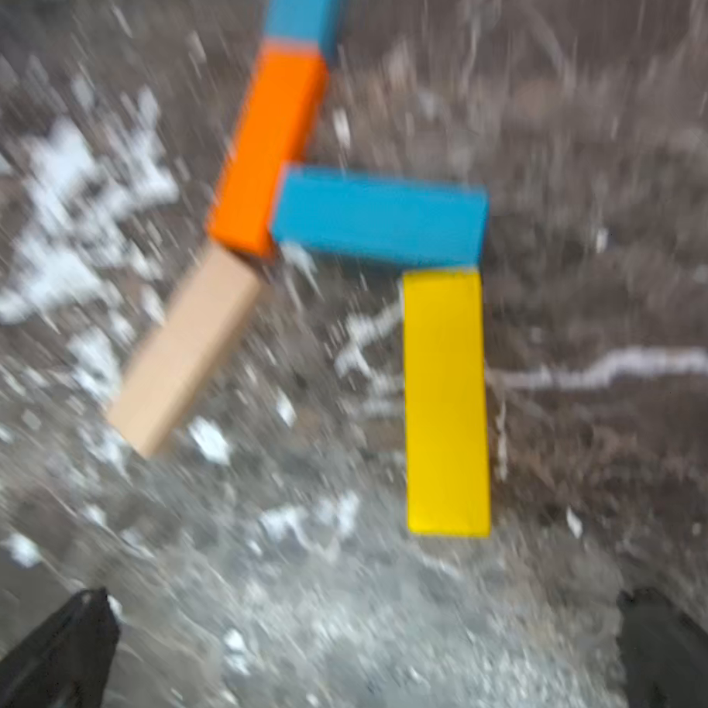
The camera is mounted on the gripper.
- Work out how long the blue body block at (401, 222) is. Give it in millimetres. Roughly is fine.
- 88 mm
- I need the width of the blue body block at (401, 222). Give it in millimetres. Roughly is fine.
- 31 mm
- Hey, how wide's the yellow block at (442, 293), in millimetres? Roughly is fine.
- 29 mm
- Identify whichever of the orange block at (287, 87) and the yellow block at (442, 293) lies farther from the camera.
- the orange block
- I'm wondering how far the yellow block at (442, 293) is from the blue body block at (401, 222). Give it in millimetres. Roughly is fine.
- 32 mm
